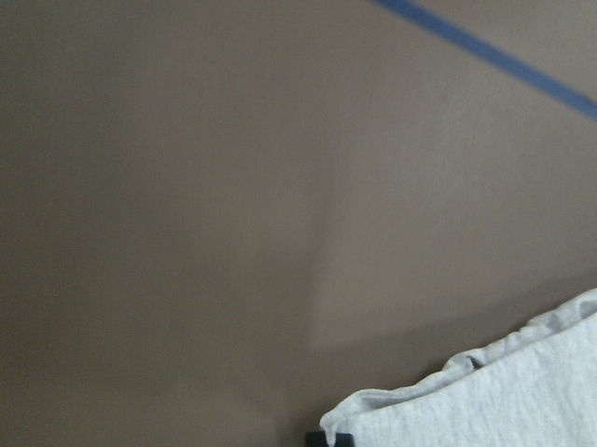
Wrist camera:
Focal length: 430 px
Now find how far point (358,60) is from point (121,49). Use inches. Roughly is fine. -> approx 4 in
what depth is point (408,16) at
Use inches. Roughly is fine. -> Roughly 9 in from the viewpoint.
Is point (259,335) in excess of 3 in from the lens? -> yes
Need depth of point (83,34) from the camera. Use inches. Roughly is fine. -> Roughly 8 in from the viewpoint.
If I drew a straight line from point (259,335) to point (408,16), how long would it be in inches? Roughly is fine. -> Just about 7 in.
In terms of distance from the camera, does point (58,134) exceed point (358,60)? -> no
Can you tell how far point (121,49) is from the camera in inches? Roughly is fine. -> Roughly 8 in from the viewpoint.
